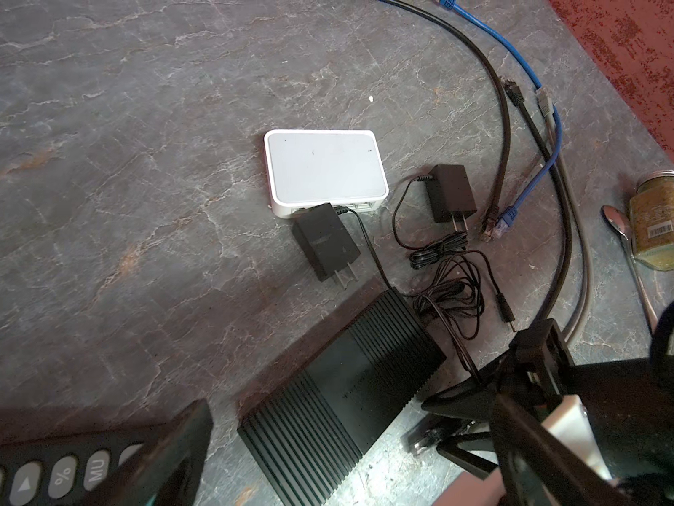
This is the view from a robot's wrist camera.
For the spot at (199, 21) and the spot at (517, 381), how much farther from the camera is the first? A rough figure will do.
Roughly 14 centimetres.
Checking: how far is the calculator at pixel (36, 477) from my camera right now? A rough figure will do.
Roughly 15 centimetres.
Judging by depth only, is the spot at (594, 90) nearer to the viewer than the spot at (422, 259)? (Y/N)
N.
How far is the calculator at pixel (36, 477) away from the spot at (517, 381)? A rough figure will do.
Roughly 26 centimetres.
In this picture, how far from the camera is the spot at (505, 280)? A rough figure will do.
Roughly 29 centimetres.
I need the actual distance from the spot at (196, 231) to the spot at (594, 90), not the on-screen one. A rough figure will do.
Roughly 61 centimetres.
